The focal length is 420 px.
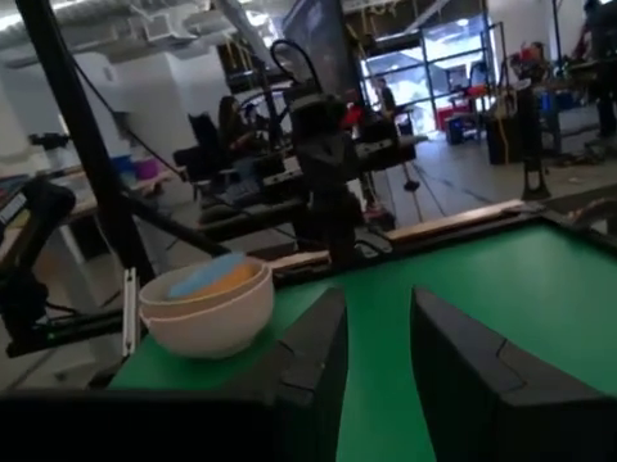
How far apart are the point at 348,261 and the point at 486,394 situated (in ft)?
2.28

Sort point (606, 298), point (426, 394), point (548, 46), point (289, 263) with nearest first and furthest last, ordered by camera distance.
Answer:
point (426, 394), point (606, 298), point (289, 263), point (548, 46)

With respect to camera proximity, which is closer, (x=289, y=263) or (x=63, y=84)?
(x=63, y=84)

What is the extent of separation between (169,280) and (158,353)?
4.44 inches

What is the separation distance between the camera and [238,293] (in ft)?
1.73

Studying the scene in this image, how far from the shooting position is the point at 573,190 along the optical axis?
324.6cm

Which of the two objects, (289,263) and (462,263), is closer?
(462,263)

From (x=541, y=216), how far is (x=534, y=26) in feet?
15.09

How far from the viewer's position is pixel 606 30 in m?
3.61

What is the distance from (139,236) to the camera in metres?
0.73

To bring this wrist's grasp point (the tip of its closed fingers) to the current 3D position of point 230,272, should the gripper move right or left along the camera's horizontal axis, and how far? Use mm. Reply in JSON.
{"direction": "left", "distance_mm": 125}

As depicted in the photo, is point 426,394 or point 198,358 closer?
point 426,394

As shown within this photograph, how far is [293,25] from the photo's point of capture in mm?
1456

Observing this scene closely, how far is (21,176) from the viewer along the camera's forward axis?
6.823ft

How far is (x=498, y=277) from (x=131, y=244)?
0.59 metres

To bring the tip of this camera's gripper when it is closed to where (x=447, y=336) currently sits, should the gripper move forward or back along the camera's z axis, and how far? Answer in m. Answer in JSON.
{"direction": "back", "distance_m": 0.033}

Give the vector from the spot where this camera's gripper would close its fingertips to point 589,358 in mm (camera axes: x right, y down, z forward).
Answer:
(250, 103, 271)

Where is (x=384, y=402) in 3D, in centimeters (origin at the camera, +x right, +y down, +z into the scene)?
(7.5, 16.8, 40.3)

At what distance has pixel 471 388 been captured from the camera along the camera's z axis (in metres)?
0.07

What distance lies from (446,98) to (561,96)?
1.22 meters

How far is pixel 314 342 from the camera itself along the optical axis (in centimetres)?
7.4

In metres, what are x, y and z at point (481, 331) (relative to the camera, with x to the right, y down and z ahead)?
(0.033, 0.019, 0.077)

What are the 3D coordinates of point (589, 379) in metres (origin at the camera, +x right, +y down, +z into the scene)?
(0.251, 0.133, 0.355)

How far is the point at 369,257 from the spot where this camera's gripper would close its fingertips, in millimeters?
646

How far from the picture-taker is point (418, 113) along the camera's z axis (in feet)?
16.09

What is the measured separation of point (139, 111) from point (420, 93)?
319.2 cm

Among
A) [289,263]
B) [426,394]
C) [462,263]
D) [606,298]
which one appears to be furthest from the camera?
[289,263]
